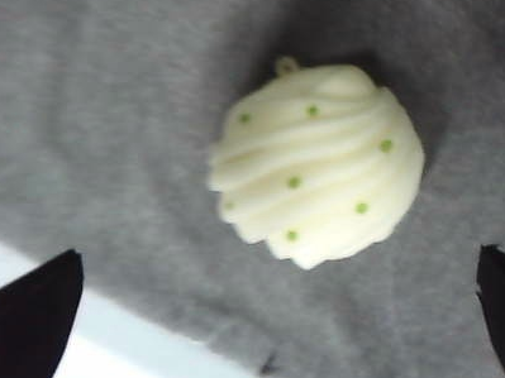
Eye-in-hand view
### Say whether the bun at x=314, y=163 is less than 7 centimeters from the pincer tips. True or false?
true

